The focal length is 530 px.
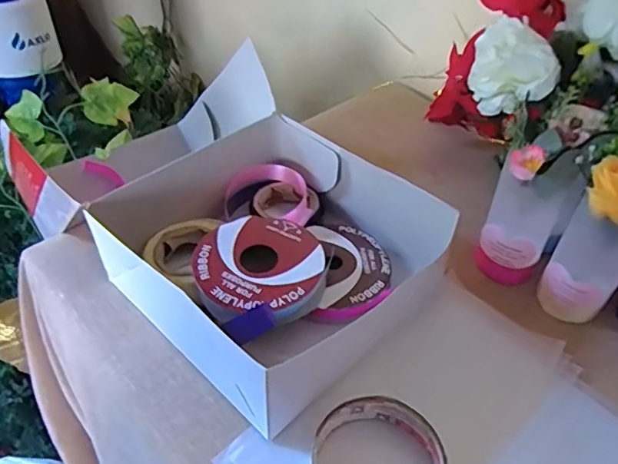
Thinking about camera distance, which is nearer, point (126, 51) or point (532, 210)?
point (532, 210)

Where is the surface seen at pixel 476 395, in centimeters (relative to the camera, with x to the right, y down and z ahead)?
(11.7, 11.4, 37.0)

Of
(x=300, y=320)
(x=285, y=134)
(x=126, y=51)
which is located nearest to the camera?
(x=300, y=320)

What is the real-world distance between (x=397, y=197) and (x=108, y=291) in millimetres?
246

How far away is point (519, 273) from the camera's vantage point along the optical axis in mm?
453

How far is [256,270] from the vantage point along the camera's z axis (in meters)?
0.40

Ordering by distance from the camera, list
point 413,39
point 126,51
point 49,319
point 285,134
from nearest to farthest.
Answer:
point 49,319 → point 285,134 → point 413,39 → point 126,51

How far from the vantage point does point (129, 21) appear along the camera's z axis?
1277mm

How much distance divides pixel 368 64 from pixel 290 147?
330 mm

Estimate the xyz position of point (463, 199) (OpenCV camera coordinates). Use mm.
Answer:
(153, -32, 524)

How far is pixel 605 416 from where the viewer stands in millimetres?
359

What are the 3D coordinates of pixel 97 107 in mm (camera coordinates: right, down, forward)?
(-262, -154, 657)

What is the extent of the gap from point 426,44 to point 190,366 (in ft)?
1.64

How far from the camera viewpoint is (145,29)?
3.935 feet

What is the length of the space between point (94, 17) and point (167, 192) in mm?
1417

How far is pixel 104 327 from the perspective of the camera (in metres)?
0.41

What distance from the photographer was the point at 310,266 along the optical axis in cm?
40.2

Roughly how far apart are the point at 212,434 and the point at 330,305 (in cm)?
12.5

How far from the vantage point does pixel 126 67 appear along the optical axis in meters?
1.40

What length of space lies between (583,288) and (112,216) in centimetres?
36.9

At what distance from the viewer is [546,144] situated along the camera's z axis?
1.276 ft

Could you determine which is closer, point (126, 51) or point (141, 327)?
point (141, 327)
